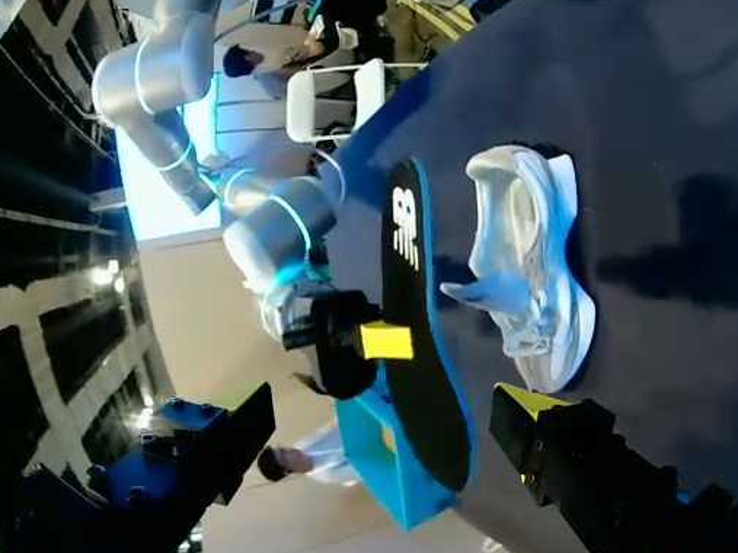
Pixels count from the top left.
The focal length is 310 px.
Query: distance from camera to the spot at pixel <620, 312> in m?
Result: 0.25 m
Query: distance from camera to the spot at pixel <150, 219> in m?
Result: 1.64 m
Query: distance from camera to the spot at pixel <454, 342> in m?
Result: 0.53 m
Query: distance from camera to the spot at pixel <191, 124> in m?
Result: 1.41 m
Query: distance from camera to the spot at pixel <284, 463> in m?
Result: 1.52 m
